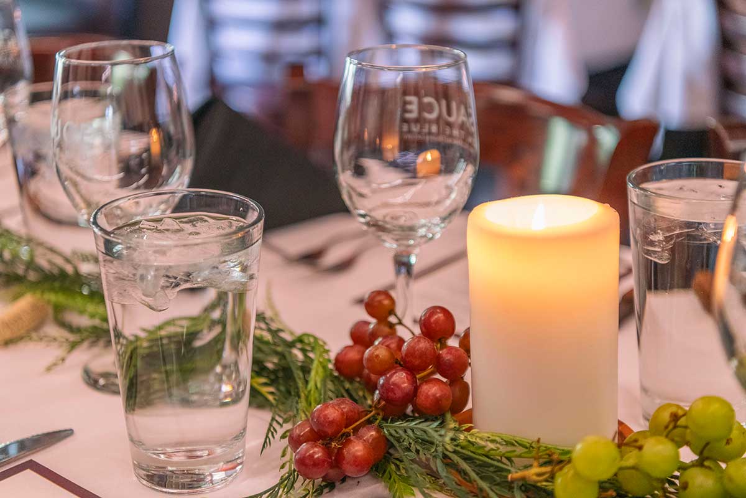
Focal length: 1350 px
Width-wise, the clear glass tumbler seen at (183, 328) comes in at 70 millimeters.
Side to side, the width of the single green grape seen at (596, 457) is about 20 millimeters.
The span of the white pillar candle seen at (543, 317) from edge to edge is 70 millimeters.
